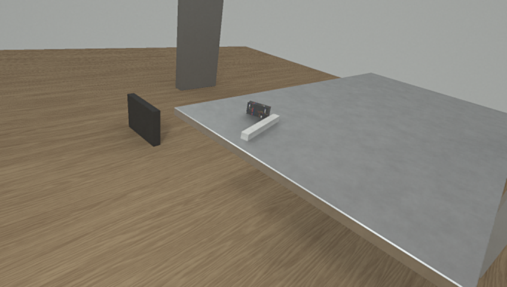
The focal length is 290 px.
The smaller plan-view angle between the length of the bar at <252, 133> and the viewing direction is 26 degrees.
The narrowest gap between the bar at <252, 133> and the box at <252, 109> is 1.3 cm.
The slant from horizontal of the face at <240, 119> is 0 degrees.
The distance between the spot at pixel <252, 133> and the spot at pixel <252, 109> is 19.5 cm.
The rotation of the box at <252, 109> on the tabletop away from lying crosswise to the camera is 23 degrees.
